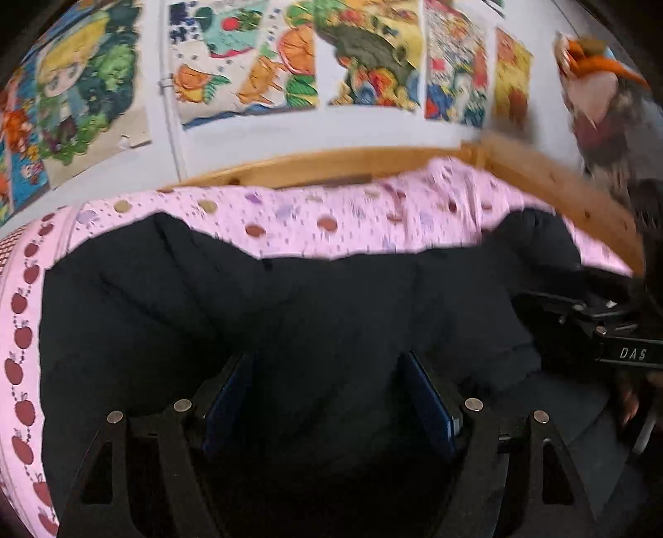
Q: 600 millimetres: is the point at (238, 110) farther than that from the camera? Answer yes or no.
A: no
Q: How far away does the point at (264, 396) sit from the point where this was shot in millimetres? A rough figure will do. Don't use digits.
A: ninety-seven millimetres
Q: Depth-wise, the point at (357, 390) or the point at (354, 149): which comes first?
A: the point at (357, 390)
